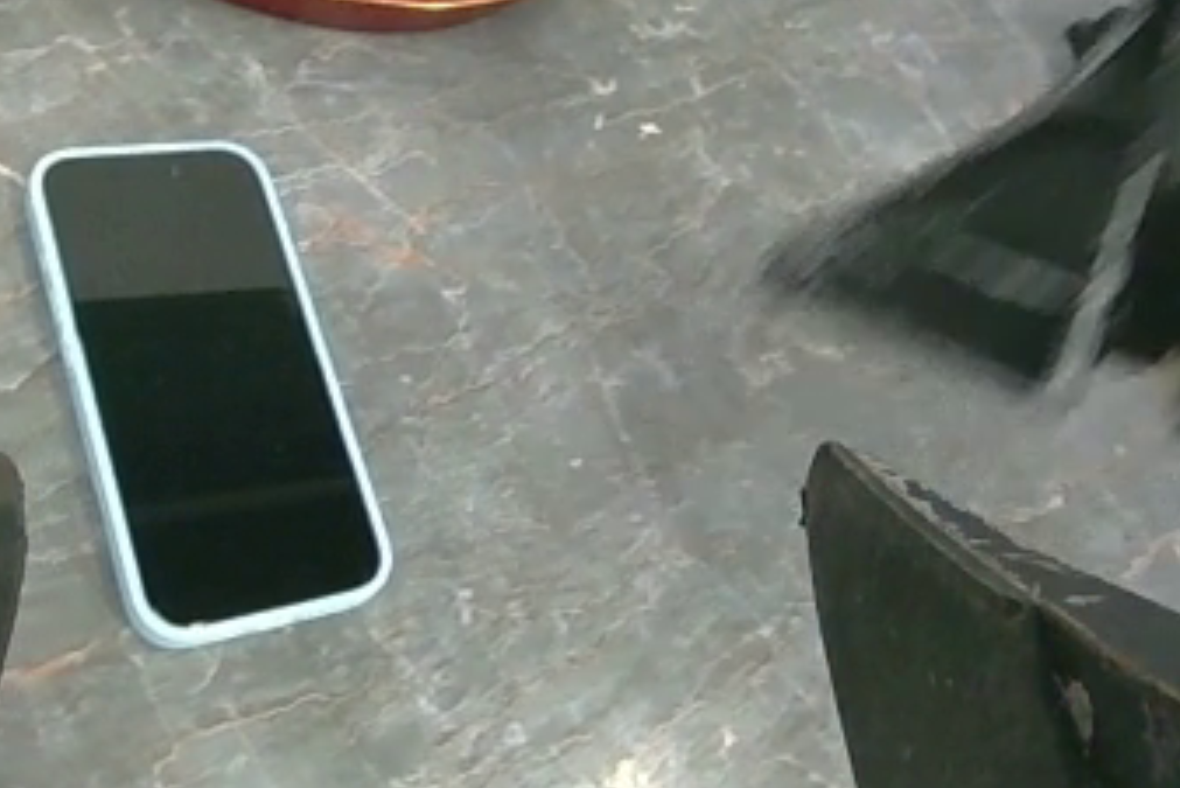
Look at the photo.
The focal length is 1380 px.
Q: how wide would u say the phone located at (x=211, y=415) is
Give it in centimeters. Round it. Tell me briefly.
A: Something like 8 cm.
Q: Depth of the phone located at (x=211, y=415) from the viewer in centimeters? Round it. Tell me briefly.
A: I'd say 39 cm.
